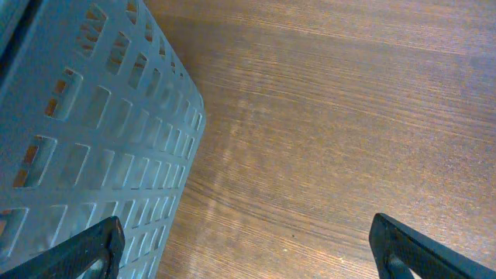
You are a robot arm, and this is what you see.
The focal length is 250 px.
Along the tool's pointing axis, how far past the tip is the grey slotted basket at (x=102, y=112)? Reply in plain English.
Counting only the direction the gripper points, the grey slotted basket is ahead of the jaw tips by 7.8cm.
can u tell if the grey slotted basket is left or right of gripper
Reply in plain English.
For alignment with the grey slotted basket, the direction of travel is left.
Which direction, up or down in its own view, must the hand go to point right at the grey slotted basket? Reply in plain English.
Aiming the end effector at the grey slotted basket requires, in the camera image, a move up.
